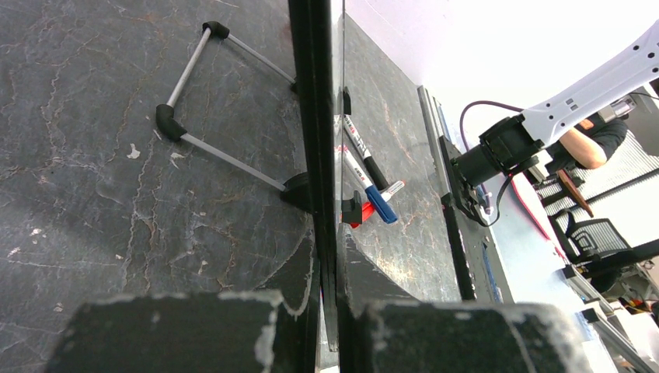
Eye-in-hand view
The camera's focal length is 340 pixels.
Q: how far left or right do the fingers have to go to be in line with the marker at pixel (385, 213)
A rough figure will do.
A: right 2 in
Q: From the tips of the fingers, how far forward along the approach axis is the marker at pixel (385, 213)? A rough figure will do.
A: around 4 in
